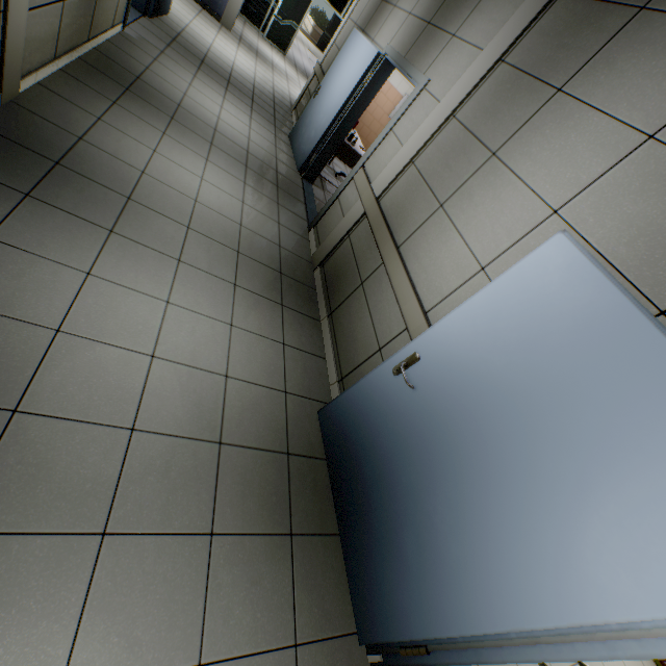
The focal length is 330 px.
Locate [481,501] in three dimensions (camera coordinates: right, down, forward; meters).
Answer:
(0.71, 0.80, 1.59)

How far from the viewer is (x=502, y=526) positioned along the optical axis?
1.49 m

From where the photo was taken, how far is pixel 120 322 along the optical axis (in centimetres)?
214

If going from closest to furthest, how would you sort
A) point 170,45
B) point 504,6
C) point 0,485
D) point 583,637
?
point 583,637, point 0,485, point 504,6, point 170,45

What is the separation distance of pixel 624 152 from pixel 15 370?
130 inches

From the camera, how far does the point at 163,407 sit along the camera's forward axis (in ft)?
6.56

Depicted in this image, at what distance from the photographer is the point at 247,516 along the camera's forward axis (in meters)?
1.94

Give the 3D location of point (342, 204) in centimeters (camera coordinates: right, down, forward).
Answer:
(12, -160, 416)

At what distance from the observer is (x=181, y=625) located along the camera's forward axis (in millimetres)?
1488

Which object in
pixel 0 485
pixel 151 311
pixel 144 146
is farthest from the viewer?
pixel 144 146

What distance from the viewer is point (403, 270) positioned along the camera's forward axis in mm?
2740

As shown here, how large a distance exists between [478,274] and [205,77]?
6.14m

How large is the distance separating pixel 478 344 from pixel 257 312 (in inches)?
76.0

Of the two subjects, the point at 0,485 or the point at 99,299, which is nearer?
the point at 0,485

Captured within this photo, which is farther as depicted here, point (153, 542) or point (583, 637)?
point (153, 542)

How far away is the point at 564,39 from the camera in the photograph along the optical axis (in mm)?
2287

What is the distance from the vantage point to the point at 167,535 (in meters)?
1.65

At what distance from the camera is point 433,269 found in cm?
255

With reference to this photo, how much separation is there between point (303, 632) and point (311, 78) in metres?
9.25

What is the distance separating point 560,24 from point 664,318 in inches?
92.3

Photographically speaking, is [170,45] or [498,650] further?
[170,45]

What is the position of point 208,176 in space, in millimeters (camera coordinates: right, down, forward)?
(-1445, -1820, 3869)

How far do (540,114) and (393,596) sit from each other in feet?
10.2
